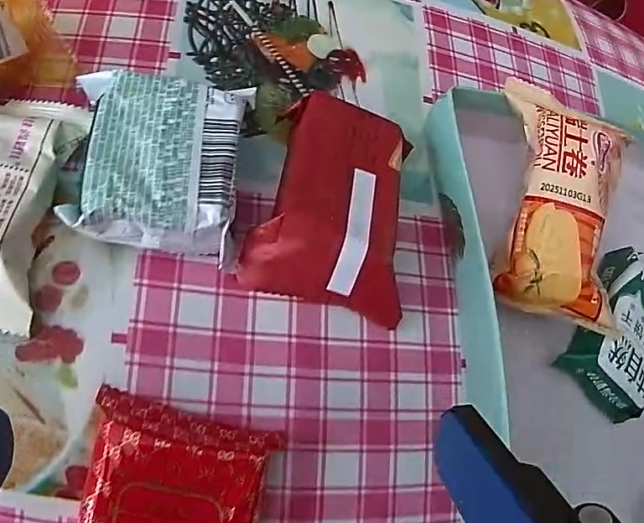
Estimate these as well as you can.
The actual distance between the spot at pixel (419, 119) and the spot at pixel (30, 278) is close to 179 mm.
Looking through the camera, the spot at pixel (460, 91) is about 206 mm away.
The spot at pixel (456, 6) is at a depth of 259 mm.
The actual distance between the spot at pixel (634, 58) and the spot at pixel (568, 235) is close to 230 mm.
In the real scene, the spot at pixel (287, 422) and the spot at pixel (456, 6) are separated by 234 mm, point to point.
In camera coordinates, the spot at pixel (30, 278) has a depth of 156 mm.
